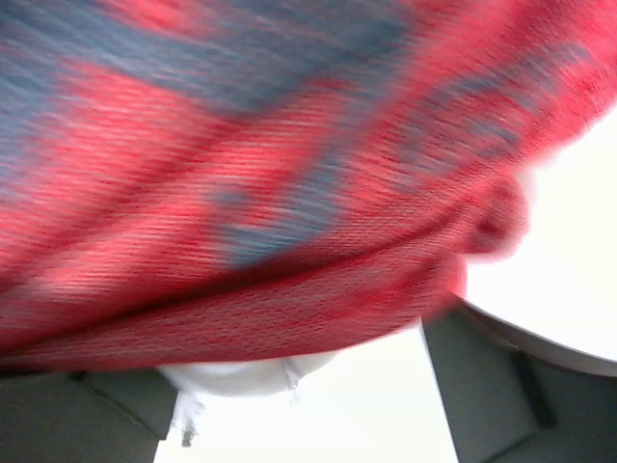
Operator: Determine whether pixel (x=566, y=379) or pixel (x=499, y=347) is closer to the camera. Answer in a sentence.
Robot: The nearer one is pixel (x=566, y=379).
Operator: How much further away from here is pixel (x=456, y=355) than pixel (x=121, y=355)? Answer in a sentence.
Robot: Depth difference is 3.2 cm.
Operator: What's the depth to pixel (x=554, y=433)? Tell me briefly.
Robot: Looks like 6.8 cm.
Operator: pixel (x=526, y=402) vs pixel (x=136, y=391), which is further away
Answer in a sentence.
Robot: I think pixel (x=136, y=391).
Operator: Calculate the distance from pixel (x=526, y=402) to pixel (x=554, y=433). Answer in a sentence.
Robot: I'd say 0.9 cm.
